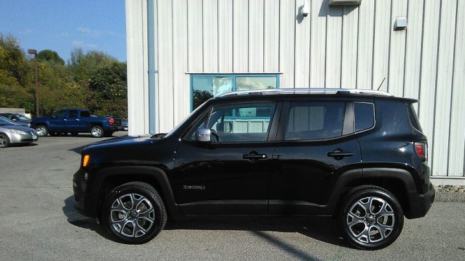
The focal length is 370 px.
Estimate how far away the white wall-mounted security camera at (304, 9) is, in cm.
862.5
